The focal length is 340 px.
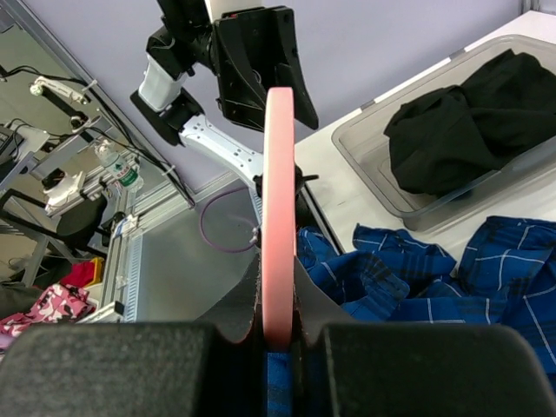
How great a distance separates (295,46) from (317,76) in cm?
55.0

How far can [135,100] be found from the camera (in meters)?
0.638

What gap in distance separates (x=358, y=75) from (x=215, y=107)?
0.383 meters

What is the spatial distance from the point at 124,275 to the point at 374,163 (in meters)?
0.687

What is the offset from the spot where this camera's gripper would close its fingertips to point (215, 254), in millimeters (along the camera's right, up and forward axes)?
(-149, -77, 635)

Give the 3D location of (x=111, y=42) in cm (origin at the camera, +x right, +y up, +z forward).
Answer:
(-35.2, 35.3, 69.8)

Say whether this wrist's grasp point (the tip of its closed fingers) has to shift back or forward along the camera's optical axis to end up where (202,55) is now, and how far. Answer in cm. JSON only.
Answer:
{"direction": "forward", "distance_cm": 25.0}

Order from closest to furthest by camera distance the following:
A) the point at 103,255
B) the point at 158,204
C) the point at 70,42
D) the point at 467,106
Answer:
the point at 467,106
the point at 70,42
the point at 158,204
the point at 103,255

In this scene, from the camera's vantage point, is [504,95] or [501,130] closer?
[501,130]

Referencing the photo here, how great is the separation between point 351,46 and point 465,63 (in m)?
0.268

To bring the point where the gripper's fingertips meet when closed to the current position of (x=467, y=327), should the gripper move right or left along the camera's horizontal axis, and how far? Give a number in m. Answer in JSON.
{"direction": "right", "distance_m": 0.021}

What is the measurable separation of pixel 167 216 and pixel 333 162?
0.499m

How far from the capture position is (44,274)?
8.962 feet

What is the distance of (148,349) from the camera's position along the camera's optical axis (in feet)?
0.106

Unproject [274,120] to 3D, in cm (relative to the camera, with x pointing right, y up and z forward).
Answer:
(-0.2, 2.5, 9.4)

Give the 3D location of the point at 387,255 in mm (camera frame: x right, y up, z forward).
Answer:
(161, -66, 519)

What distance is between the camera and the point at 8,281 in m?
2.887

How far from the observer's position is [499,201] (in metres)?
0.555

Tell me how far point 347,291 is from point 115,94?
685 mm

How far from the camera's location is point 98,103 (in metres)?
0.756

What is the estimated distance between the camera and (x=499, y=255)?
1.543 ft

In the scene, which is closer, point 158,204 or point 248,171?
point 248,171

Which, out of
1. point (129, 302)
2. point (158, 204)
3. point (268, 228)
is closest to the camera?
point (268, 228)

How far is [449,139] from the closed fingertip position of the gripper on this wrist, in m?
0.421

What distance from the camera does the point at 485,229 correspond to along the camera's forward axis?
0.530m

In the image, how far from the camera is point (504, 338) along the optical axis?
1.29 inches

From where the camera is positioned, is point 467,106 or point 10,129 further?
point 10,129
